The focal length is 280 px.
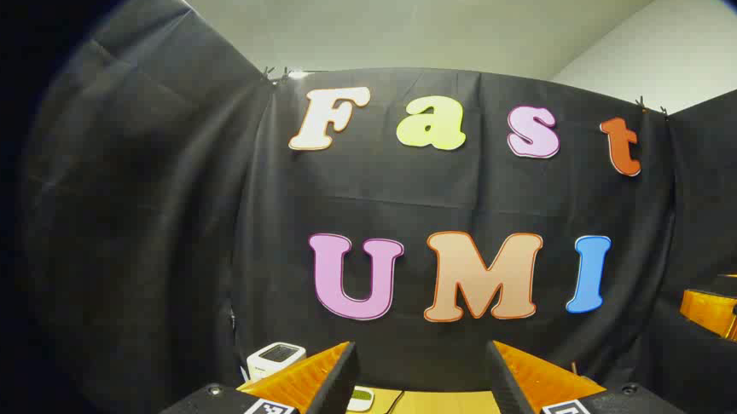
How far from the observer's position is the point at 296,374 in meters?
0.102

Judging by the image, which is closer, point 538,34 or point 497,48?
point 538,34

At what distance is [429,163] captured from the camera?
0.778 metres

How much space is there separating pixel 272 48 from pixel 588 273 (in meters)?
2.639

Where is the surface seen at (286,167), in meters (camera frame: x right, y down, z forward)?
(-0.286, -0.153, 0.900)

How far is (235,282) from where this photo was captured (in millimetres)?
858

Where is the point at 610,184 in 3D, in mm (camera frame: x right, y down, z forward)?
(760, -99, 615)

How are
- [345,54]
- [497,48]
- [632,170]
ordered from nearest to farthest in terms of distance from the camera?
[632,170] → [497,48] → [345,54]

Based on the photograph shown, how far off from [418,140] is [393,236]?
340 mm

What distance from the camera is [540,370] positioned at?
0.086 m

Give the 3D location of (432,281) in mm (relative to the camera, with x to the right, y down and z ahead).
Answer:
(173, 238, 720)

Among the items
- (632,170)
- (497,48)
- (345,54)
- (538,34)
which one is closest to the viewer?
(632,170)

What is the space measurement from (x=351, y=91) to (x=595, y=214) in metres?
0.951

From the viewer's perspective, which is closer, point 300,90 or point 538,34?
point 300,90

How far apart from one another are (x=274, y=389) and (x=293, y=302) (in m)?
0.807

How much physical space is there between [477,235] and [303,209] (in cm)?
53.6

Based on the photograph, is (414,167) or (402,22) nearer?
(414,167)

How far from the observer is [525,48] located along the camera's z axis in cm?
154.1

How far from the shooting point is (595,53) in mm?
1067

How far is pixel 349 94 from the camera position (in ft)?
2.983

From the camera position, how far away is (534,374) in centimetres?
8.4

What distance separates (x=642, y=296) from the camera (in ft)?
1.636

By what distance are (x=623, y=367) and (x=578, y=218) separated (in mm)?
612
